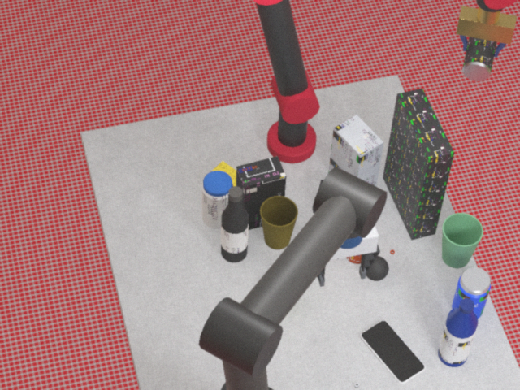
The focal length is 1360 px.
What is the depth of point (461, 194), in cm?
436.1
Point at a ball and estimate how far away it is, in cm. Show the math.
Position in the image: (378, 270)
Edge pixels: (373, 280), (385, 260)
Size in the image = √((385 − 373)² + (280 − 260)²) = 23 px
Real size ≈ 5.2 cm
Depth = focal length × real size ÷ size in the image = 1360 × 5.2 ÷ 23 = 307.5 cm
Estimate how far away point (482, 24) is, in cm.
307.5
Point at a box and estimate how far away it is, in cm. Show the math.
Position in the image: (357, 149)
Edge pixels: (331, 144), (381, 152)
Size in the image = √((381 − 331)² + (152 − 144)²) = 51 px
Real size ≈ 11.8 cm
Depth = focal length × real size ÷ size in the image = 1360 × 11.8 ÷ 51 = 314.7 cm
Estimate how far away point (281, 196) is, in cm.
304.6
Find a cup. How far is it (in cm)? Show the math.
Position in the image: (460, 239)
Edge pixels: (462, 213), (462, 266)
Size in the image = 266 − 213 = 53 px
Real size ≈ 12.2 cm
Depth = focal length × real size ÷ size in the image = 1360 × 12.2 ÷ 53 = 313.1 cm
